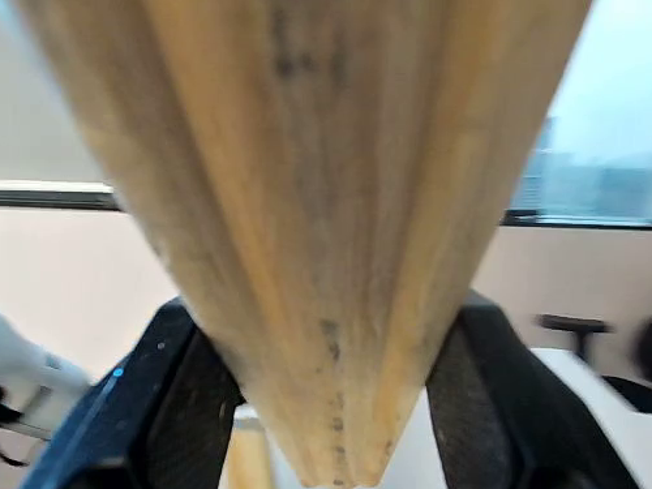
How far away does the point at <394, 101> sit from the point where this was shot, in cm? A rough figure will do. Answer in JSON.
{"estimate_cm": 4}
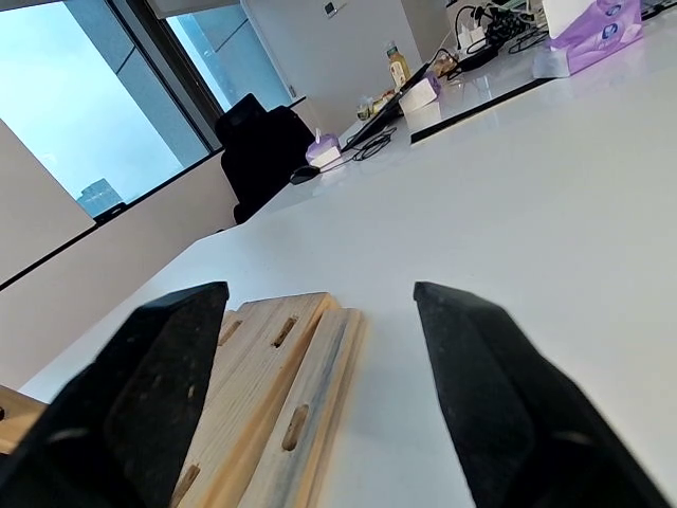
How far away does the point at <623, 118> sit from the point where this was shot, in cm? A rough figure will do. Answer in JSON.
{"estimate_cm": 31}
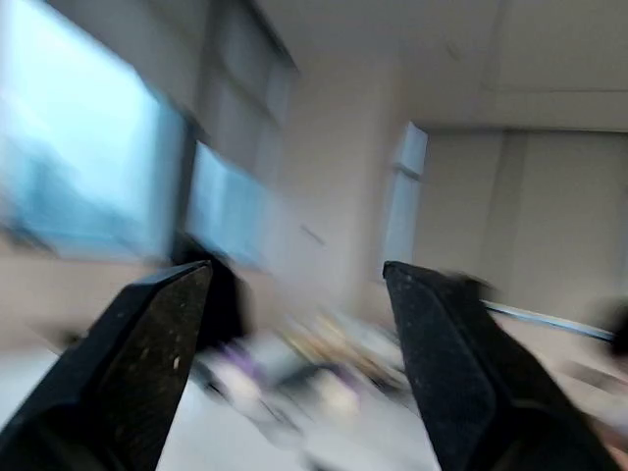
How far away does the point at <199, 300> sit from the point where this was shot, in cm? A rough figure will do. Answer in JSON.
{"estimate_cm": 9}
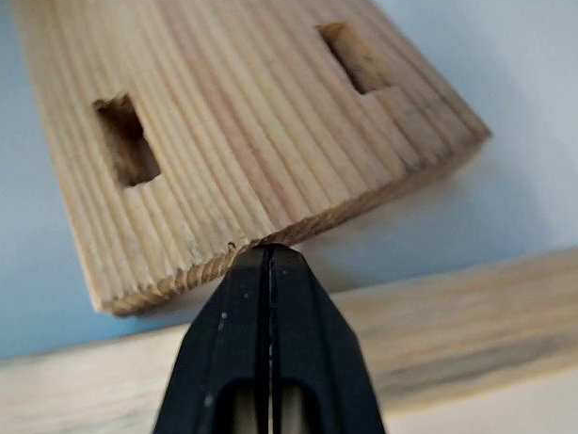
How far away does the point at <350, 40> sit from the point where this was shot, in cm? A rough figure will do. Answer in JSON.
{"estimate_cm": 12}
